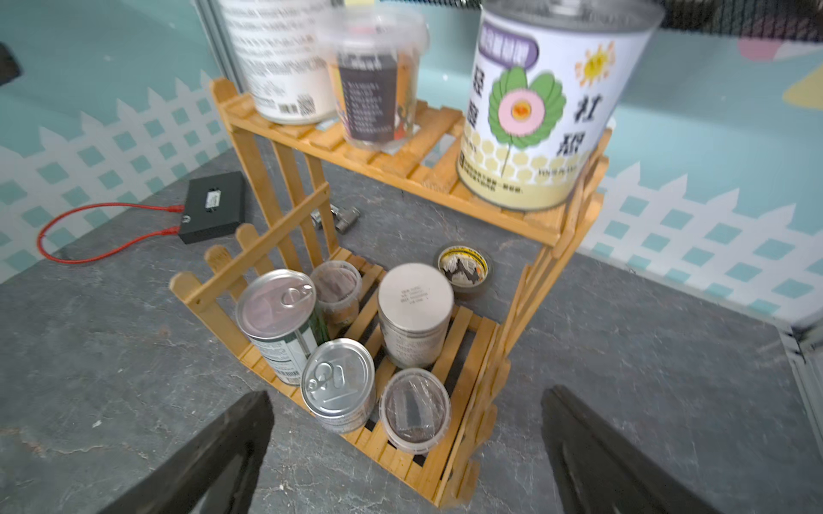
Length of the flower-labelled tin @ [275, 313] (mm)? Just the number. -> 92
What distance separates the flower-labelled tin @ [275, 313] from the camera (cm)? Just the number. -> 28.1
